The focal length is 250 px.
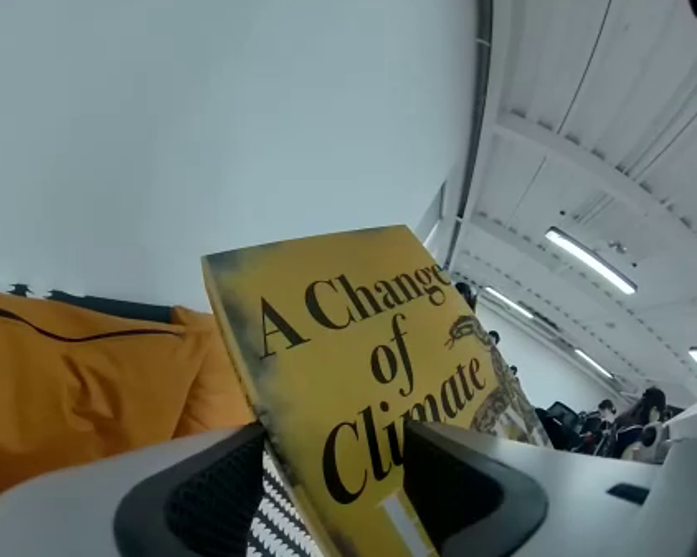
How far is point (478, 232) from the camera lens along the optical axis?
3.794 m

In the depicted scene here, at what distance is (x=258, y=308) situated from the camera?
0.383ft

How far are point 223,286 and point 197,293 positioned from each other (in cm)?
51.2

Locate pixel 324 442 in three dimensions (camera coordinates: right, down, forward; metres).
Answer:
(-0.010, 0.074, 0.098)

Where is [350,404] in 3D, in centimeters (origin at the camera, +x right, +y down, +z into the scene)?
(0.2, 5.9, 10.9)

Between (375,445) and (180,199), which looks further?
(180,199)

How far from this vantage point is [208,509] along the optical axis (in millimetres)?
57

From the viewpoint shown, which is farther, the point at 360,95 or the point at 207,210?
the point at 360,95

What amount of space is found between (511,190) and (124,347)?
10.955 feet

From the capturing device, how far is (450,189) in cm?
268.8

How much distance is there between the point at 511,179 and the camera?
7.868 feet

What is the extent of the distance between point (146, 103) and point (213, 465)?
1.523 feet

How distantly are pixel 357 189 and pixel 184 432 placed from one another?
943 mm

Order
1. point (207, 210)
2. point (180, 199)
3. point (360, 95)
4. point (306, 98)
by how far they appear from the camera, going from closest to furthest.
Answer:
1. point (180, 199)
2. point (207, 210)
3. point (306, 98)
4. point (360, 95)

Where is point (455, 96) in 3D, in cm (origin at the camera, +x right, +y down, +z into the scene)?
(65.5, -111.3, 131.4)

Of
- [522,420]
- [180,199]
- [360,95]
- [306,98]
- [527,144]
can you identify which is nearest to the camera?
[522,420]

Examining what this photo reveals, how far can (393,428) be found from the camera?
0.358 feet

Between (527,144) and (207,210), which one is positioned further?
(527,144)

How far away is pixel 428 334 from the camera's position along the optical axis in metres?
0.140

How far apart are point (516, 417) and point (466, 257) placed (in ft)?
17.358

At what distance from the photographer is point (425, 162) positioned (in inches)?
57.07

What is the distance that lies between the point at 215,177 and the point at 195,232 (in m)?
0.119

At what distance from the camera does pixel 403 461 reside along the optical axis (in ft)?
0.321
